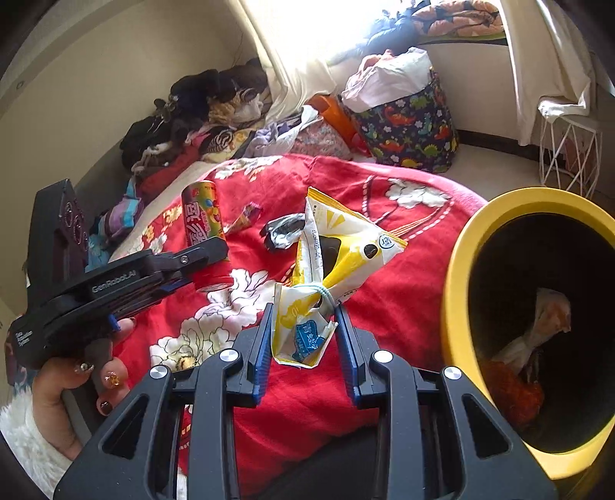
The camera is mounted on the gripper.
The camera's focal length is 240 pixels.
distance the yellow bin located at (461, 269) and the yellow-and-white snack bag located at (334, 246)
10.6 centimetres
How far are point (215, 114) and the blanket located at (403, 292) from each other?
174.5 centimetres
What distance is the yellow bin located at (461, 269) from the camera at?
15.3 centimetres
Does the blanket located at (403, 292) appear closer to the camera than the yellow-and-white snack bag located at (334, 246) in this picture?
no
Give me the range from the camera to point (215, 114).
139.4 centimetres
Depth ordering question: point (185, 126) in front of point (432, 80) relative to the camera?
no
